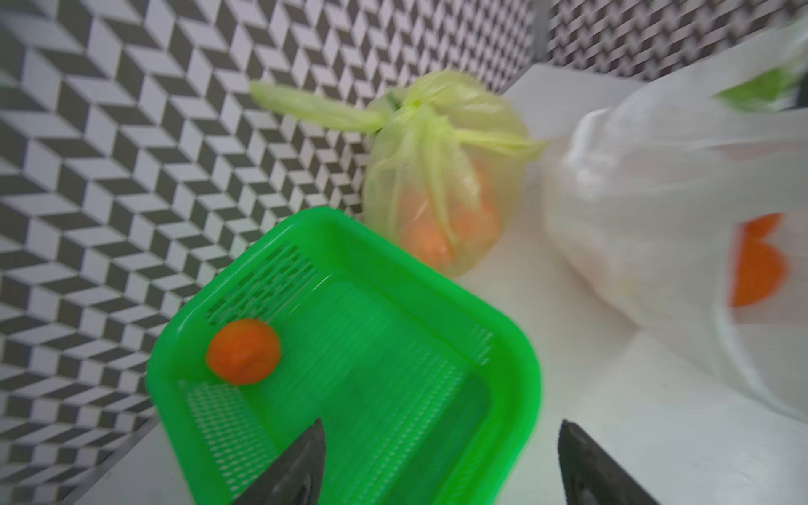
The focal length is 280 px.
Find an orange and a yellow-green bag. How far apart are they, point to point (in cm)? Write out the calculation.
Orange: pixel (242, 358), depth ≈ 32.0 cm
Yellow-green bag: pixel (453, 151), depth ≈ 29.7 cm
Difference across the image ≈ 31.8 cm
Depth difference = 32.0 − 29.7 = 2.3 cm
Straight-line distance = √(difference across the image² + depth difference²) = √(31.8² + 2.3²) = 31.9 cm
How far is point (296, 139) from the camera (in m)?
0.375
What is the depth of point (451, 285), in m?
0.281
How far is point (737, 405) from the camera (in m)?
0.267
